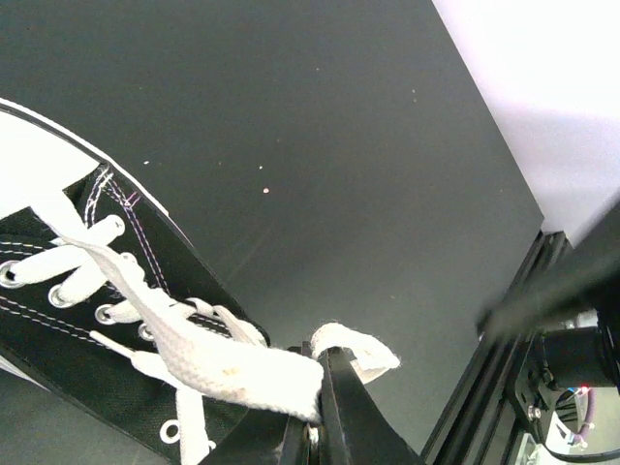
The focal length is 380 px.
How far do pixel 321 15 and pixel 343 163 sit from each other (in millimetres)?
166

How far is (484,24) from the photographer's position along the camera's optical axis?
612mm

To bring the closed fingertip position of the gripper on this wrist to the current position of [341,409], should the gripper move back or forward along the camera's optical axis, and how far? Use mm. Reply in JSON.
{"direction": "back", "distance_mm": 35}

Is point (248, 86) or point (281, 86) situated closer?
point (248, 86)

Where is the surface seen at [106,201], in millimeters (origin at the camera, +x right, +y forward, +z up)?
(-86, 159, 15)

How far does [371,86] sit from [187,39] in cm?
20.2

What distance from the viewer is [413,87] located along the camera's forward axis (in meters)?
0.454

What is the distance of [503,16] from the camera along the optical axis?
59.4cm

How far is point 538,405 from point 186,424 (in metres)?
0.388

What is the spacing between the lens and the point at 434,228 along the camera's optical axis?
1.271 feet

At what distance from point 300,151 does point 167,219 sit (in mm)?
140

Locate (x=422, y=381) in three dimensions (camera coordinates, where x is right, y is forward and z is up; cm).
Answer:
(9.0, 30.4, -11.6)

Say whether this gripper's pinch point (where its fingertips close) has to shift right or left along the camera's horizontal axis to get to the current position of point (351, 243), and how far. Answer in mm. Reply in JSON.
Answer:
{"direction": "right", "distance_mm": 31}

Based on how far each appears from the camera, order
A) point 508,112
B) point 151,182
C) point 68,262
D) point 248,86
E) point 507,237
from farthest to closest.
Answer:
1. point 508,112
2. point 507,237
3. point 248,86
4. point 151,182
5. point 68,262

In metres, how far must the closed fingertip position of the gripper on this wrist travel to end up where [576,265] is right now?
0.091

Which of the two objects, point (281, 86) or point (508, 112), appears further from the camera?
point (508, 112)

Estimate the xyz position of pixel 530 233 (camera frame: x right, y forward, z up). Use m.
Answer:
(0.325, 0.558, 0.003)

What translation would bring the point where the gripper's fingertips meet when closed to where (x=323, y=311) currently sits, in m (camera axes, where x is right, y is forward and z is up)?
(0.008, 0.165, -0.018)

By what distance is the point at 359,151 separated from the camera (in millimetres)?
346

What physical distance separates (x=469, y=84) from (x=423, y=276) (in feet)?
1.271

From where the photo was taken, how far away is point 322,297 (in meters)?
0.264

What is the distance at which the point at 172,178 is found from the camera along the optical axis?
22.0 cm

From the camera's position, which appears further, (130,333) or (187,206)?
(187,206)

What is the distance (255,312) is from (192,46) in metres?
0.185

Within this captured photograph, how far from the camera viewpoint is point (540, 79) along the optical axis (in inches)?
23.36

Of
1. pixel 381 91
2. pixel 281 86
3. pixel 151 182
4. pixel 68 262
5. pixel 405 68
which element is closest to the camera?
pixel 68 262

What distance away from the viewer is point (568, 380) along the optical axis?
40.1cm
